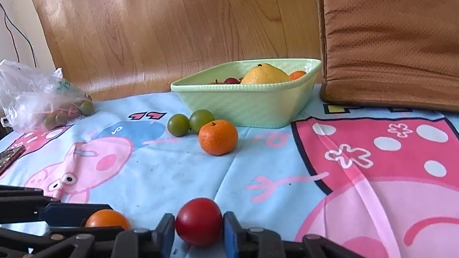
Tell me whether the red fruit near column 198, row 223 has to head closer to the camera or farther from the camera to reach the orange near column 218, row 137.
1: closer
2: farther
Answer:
2
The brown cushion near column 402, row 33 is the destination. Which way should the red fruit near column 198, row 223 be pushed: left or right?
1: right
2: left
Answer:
1
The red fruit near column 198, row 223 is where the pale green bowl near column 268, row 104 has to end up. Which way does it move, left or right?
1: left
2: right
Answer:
1
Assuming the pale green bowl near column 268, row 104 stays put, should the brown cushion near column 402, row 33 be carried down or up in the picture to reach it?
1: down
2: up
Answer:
1
